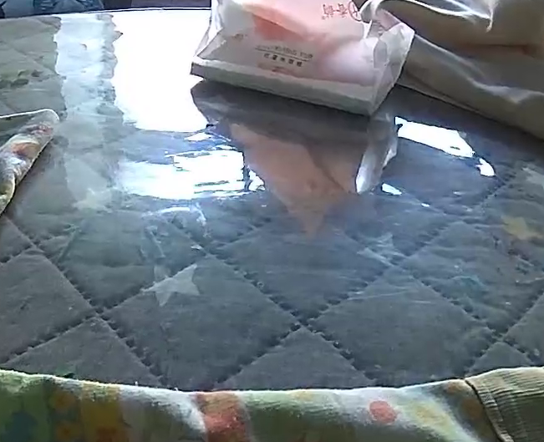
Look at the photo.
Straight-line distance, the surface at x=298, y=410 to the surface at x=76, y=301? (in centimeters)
10.0 centimeters

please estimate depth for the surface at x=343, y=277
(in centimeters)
24.5 centimeters

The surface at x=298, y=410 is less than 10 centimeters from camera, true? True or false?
False

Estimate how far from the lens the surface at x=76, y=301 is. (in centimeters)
22.4 centimeters

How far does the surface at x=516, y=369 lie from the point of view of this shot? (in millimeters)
190 millimeters

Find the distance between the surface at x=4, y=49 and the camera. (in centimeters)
46.9 centimeters

